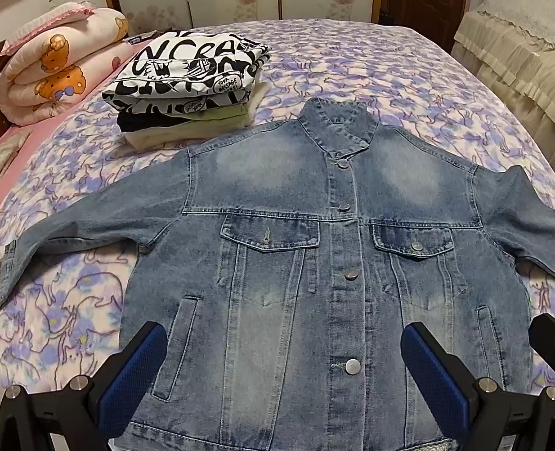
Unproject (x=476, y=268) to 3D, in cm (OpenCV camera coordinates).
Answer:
(27.4, 5.3, 30.7)

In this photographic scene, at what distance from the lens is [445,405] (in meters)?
0.06

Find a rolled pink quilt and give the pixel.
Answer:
[58, 62]

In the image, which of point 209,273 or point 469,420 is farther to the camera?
point 209,273

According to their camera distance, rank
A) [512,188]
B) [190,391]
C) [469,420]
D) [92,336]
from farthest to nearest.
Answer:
[512,188] > [92,336] > [190,391] > [469,420]

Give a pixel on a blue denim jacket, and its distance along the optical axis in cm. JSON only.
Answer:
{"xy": [328, 283], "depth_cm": 30.9}

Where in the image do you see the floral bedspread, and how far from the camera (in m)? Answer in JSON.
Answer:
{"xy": [373, 62], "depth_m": 0.744}

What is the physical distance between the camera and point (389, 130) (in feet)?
1.55

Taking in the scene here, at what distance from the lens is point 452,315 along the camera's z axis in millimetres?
272

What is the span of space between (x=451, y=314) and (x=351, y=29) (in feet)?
4.37

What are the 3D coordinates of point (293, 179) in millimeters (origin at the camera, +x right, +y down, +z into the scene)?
(24, -70, 420)

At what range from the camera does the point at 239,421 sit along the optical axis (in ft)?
0.75

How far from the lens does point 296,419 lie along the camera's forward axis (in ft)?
0.74

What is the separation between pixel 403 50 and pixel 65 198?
1186mm

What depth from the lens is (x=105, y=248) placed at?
366 millimetres

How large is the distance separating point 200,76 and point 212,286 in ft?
1.27

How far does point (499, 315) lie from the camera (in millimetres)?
262

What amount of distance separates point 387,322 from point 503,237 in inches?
9.85

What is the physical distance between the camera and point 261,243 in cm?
34.9

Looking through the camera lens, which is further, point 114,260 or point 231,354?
point 114,260
